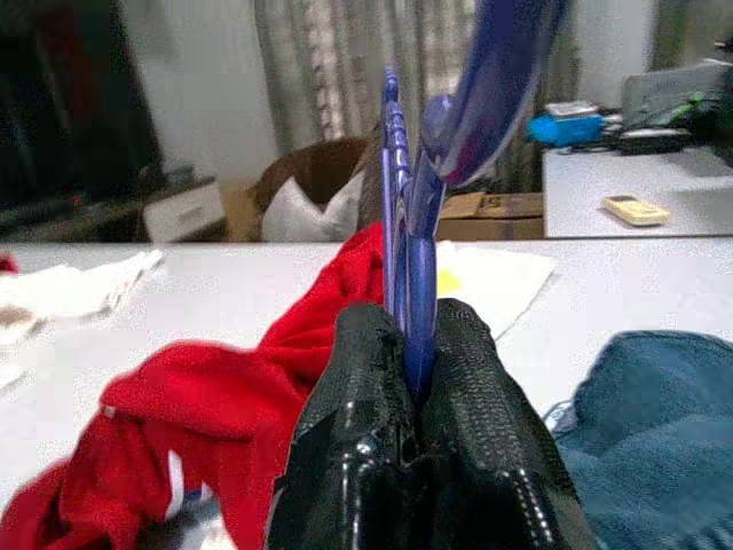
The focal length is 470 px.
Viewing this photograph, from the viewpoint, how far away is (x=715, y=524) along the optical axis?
140 mm

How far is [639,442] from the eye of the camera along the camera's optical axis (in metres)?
0.18

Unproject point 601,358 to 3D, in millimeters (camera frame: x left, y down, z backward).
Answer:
(-151, 54, -296)

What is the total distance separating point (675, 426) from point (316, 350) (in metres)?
0.20

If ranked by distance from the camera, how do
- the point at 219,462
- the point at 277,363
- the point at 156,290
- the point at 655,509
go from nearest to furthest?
the point at 655,509, the point at 219,462, the point at 277,363, the point at 156,290

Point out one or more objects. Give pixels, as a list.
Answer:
- blue hanger [409, 229]

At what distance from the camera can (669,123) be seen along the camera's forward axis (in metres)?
1.20

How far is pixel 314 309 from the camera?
15.40 inches

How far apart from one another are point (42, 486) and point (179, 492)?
0.252 ft

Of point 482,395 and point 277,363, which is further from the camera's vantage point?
point 277,363

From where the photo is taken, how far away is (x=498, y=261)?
576mm

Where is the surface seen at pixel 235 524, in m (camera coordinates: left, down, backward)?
(0.059, 0.116, -0.216)

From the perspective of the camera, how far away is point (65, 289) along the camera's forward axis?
2.349 ft

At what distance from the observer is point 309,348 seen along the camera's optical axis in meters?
0.32

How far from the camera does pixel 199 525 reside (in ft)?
0.87

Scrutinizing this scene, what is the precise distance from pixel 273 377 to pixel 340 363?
216mm

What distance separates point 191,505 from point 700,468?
256 millimetres

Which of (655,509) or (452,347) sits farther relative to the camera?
(655,509)
